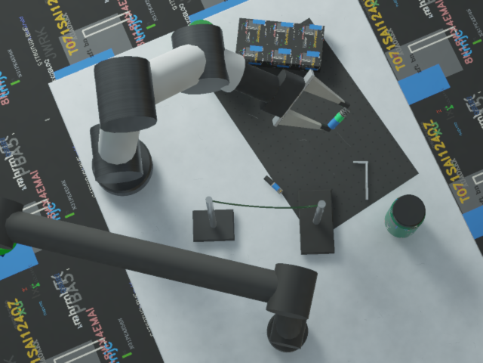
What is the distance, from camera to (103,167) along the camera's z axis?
2.066 metres

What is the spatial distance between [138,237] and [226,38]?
17.19 inches

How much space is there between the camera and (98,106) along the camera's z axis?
5.774 ft

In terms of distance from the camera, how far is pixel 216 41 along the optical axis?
1.930 m

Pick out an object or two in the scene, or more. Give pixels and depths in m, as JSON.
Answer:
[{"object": "hex key", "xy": [366, 176], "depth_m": 2.217}, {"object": "battery", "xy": [339, 117], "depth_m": 2.078}]

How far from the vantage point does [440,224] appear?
86.66 inches

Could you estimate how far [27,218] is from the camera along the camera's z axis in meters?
1.591

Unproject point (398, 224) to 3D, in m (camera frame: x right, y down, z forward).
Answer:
(0.290, 0.080, 2.098)

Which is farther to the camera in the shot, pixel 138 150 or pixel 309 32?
pixel 309 32

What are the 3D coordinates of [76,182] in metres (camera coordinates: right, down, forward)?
(-0.426, 0.003, 2.937)

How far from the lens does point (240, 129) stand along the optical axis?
88.33 inches

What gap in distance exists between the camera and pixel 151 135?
2.243 meters

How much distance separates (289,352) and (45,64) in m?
1.234

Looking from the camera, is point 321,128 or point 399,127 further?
point 399,127

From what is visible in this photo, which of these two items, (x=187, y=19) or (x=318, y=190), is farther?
(x=187, y=19)

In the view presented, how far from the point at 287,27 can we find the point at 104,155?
0.474 meters

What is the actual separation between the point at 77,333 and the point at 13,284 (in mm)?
208

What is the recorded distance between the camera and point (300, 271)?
60.05 inches
